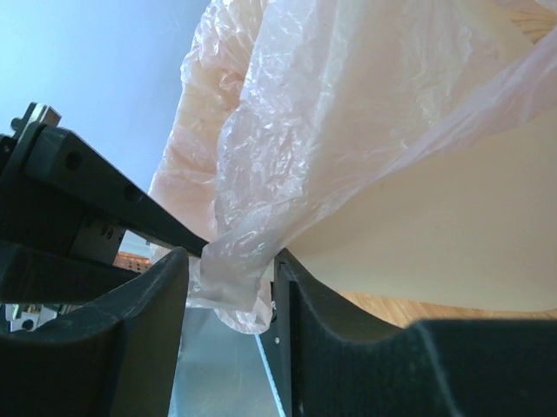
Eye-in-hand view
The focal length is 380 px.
Input: What's the straight distance from the bag located at column 332, row 112 over to the spot at column 23, row 132 (mm)? No need to be exact. Leave out the unit.
Output: 121
Input: Less than 97 millimeters from the camera: is that where the bag located at column 332, row 112 is?
Output: No
Input: How much greater is the camera distance to the spot at column 556, row 165 than to the spot at column 417, row 71 (mm)? No need to be exact. Leave out the unit.
Output: 110
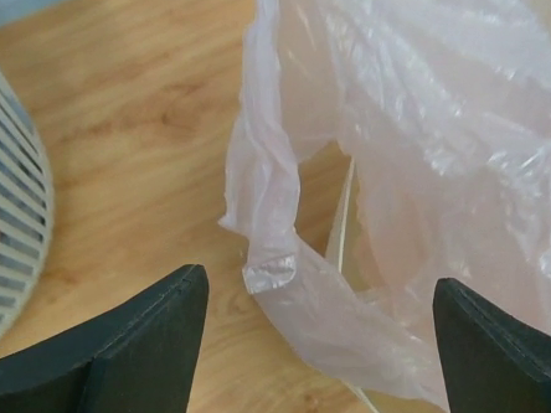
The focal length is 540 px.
Input: What's the straight distance from the bag located at column 479, row 98 over to the spot at column 22, row 15 (mm)? No need to be exact. Leave out the unit.
Output: 491
Input: Less than 270 millimeters from the camera: is that where the bag located at column 479, row 98 is?
Output: Yes
Input: How much greater is the camera distance to the spot at column 139, row 242 than to the spot at column 493, row 221 (mm)? No need to be exact. Leave out the unit.
Output: 304
